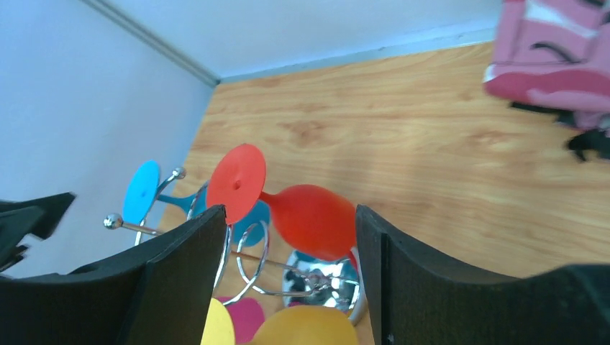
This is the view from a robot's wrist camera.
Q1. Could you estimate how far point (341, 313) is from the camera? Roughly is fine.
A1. roughly 31 cm

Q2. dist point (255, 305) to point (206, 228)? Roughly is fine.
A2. roughly 33 cm

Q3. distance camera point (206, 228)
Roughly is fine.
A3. roughly 12 cm

